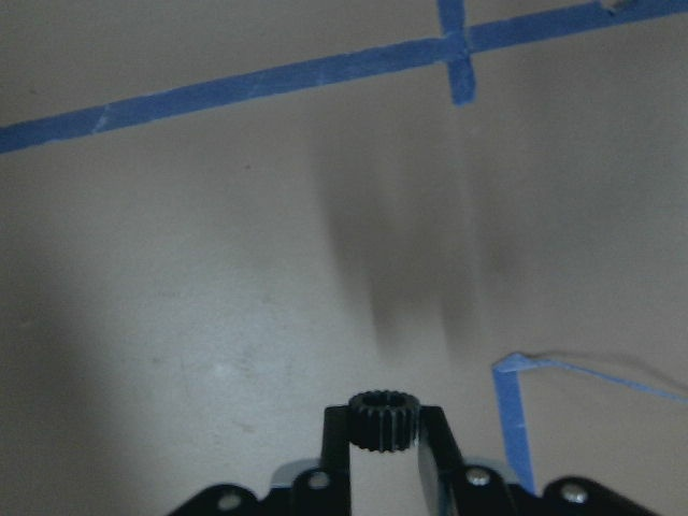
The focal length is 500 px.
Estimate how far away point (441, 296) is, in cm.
20.1
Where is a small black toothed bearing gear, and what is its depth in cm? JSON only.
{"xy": [383, 416], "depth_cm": 14.8}
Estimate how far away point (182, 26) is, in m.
0.190
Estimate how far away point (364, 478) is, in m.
0.212
